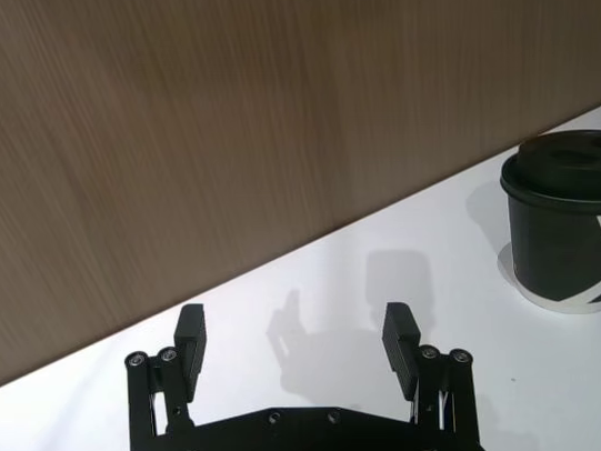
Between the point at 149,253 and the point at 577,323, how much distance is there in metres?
0.320

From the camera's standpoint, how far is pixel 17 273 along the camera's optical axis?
1.034ft

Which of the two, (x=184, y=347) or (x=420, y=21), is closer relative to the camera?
(x=184, y=347)

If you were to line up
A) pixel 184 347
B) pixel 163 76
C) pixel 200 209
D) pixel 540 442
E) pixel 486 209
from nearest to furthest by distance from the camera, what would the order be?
pixel 184 347 → pixel 540 442 → pixel 163 76 → pixel 200 209 → pixel 486 209

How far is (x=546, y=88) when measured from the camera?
0.536 metres

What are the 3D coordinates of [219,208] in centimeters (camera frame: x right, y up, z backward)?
(-7.1, 1.5, -37.9)

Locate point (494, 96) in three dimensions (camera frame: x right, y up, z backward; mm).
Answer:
(217, 145, -498)

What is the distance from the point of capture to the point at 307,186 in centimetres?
41.7

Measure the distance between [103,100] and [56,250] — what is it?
119mm

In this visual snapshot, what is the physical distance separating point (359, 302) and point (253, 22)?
232 mm

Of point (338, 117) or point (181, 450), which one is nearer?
point (181, 450)

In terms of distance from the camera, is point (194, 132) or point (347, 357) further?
point (194, 132)

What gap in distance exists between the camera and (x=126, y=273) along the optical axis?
35.9 cm

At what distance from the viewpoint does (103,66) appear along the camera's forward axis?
292 millimetres

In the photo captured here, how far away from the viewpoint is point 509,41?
0.476m

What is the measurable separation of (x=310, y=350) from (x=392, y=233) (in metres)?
0.161

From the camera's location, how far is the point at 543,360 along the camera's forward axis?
0.275 metres

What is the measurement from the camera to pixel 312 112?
1.279 feet

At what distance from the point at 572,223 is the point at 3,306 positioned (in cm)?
39.3

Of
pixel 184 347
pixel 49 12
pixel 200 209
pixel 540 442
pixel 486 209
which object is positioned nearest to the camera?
pixel 184 347

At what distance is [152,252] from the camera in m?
0.363

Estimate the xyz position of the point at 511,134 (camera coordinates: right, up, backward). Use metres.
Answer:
(0.255, 0.110, -0.540)

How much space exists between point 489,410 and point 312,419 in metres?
0.179
